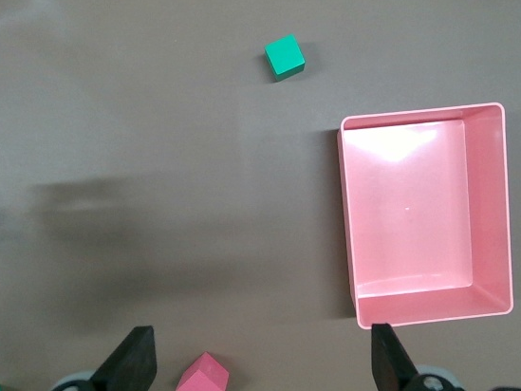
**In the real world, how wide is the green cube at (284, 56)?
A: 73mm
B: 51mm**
B

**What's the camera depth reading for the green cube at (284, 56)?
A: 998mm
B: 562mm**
B

